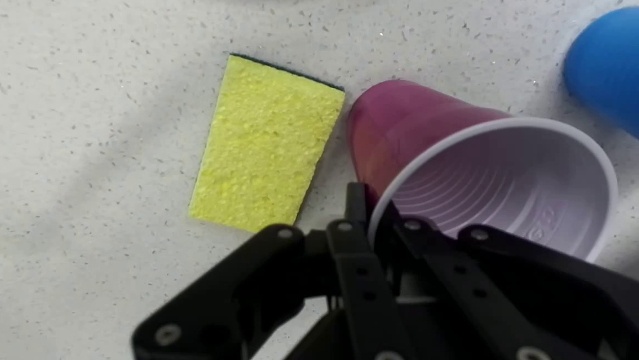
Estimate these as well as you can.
> Quick check: width of the yellow sponge (mm)? Return JSON.
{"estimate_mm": 66}
> please estimate depth for the magenta cup
Answer in mm. Return JSON.
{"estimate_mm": 207}
> I want to know how far the magenta cup seen at (470,165) is from the yellow sponge seen at (276,111). Answer in mm. Return JSON.
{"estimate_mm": 107}
